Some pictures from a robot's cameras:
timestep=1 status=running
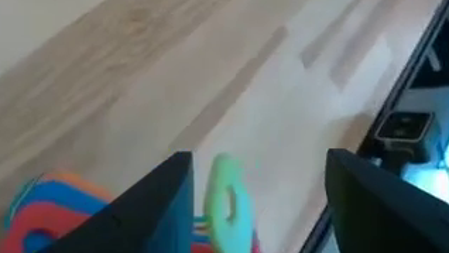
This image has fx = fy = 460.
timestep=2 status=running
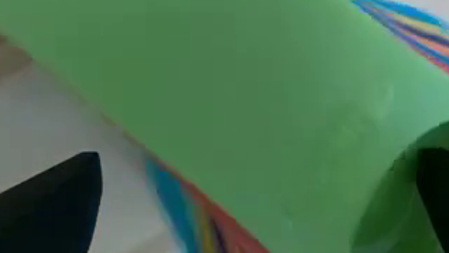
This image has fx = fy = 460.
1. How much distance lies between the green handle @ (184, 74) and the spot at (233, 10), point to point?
0.012 meters
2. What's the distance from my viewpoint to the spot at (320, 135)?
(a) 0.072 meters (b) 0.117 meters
(a) 0.072 meters
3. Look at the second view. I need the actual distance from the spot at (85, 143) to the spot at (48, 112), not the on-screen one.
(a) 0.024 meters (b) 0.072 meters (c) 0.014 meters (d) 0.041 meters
(c) 0.014 meters
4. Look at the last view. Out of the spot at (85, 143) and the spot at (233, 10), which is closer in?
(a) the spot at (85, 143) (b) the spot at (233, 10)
(b) the spot at (233, 10)
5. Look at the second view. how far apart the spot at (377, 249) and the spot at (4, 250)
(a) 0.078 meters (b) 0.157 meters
(a) 0.078 meters
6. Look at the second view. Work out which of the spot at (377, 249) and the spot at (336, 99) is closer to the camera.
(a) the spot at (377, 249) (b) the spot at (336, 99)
(b) the spot at (336, 99)
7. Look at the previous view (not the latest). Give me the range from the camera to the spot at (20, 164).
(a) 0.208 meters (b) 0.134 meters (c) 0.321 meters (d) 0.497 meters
(a) 0.208 meters
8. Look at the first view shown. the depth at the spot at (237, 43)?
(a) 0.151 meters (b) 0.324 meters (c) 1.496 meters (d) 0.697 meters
(b) 0.324 meters
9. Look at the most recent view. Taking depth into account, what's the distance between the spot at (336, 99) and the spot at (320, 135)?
0.006 meters
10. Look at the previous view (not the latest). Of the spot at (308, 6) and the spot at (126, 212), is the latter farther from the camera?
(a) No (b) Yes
(a) No
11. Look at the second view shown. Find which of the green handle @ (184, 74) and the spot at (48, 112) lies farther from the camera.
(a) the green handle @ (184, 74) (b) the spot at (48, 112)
(b) the spot at (48, 112)
